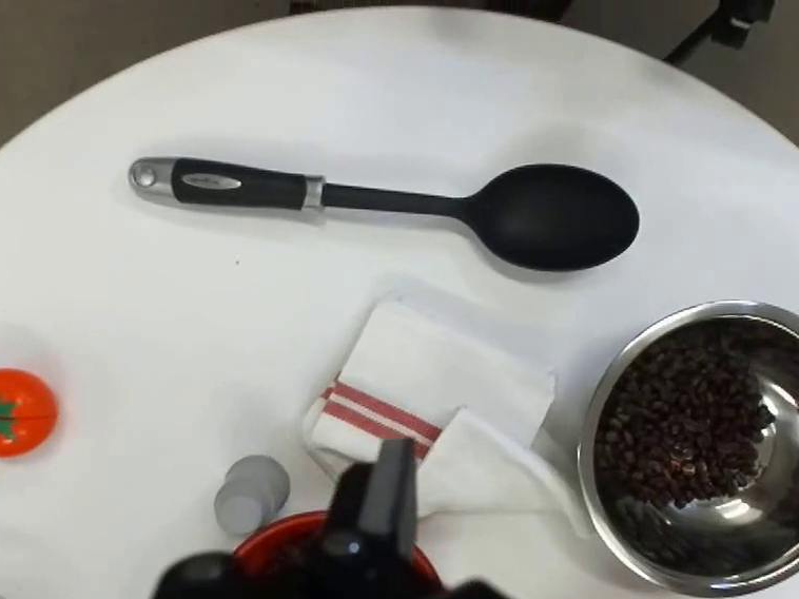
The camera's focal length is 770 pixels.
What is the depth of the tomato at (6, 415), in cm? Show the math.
True size ≈ 6.0 cm
Edge pixels: (6, 369), (6, 458)
Apparent size = 458 − 369 = 89 px
Depth = focal length × true size ÷ apparent size = 770 × 6.0 ÷ 89 = 51.9 cm
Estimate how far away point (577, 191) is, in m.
0.525
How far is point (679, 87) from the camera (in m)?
0.550
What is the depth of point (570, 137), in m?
0.550
